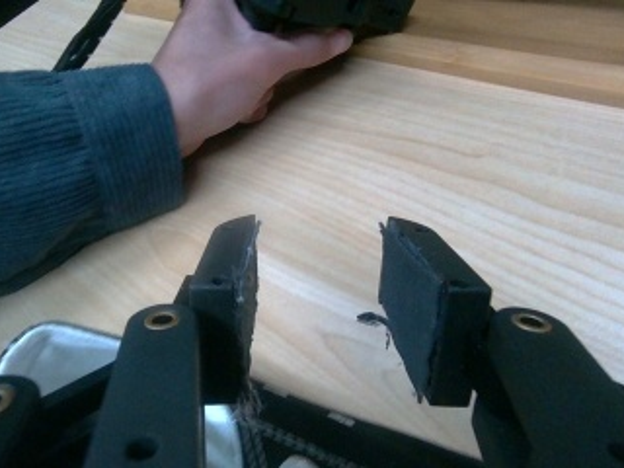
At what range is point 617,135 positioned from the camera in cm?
22.9

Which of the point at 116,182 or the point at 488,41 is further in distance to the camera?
the point at 488,41

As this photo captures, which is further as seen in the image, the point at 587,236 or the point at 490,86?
the point at 490,86

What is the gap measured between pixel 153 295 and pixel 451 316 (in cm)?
18.8

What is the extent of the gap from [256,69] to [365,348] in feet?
0.52

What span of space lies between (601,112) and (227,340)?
25.1cm

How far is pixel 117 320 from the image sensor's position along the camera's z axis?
22.0cm

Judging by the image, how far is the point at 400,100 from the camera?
27.5cm

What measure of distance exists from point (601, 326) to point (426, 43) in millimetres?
201

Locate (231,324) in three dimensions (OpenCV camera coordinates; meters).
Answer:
(-0.015, 0.016, 0.076)

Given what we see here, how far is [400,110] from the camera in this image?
270mm

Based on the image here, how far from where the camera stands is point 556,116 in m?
0.24

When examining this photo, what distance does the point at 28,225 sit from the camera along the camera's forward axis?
0.20 metres

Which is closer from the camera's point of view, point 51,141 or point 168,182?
point 51,141

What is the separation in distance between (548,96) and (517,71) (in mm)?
23

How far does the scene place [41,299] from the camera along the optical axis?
0.24m

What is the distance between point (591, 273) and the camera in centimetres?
19.1

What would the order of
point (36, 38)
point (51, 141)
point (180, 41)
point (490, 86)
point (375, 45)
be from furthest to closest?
point (36, 38), point (375, 45), point (490, 86), point (180, 41), point (51, 141)

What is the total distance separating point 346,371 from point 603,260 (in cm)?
12.2

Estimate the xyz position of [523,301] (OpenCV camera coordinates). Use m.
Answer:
(0.090, 0.029, 0.190)

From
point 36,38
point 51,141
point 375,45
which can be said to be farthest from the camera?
point 36,38

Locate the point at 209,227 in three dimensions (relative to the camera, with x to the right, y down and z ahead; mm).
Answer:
(-60, -4, 246)

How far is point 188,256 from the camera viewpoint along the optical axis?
23.6 cm
